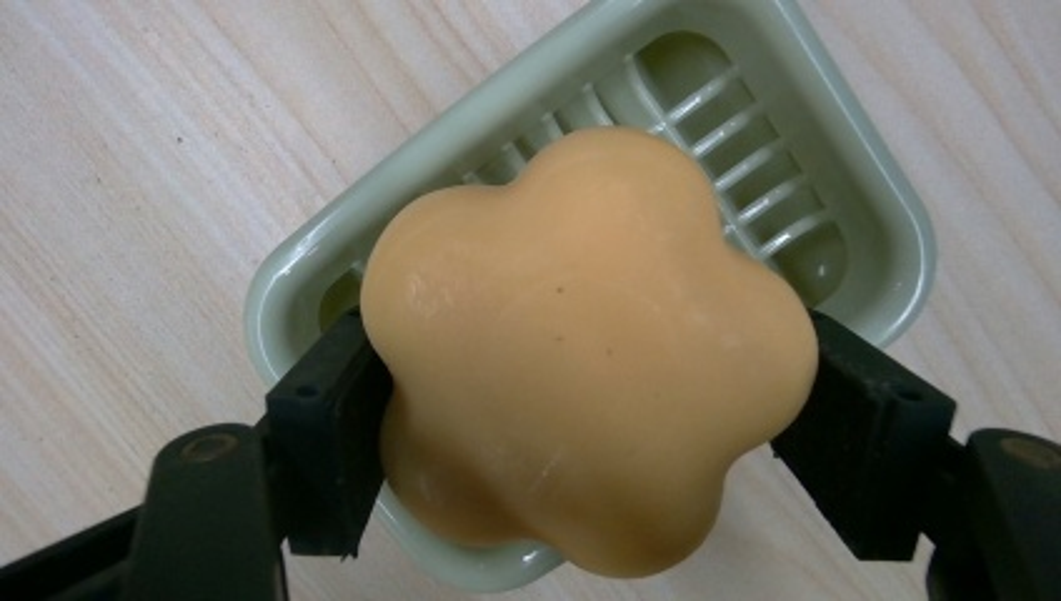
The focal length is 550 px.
Query: For a 5 inches opening, is the yellow-orange flower-shaped soap bar @ (594, 344) narrow enough? Reply YES or NO.
Result: YES
Query: which is deeper the yellow-orange flower-shaped soap bar @ (594, 344) or the green soap dish @ (709, 71)
Result: the green soap dish
Query: Can you estimate how far the green soap dish @ (709, 71) is from the yellow-orange flower-shaped soap bar @ (594, 344)? Roughly is fine.
Result: around 3 inches
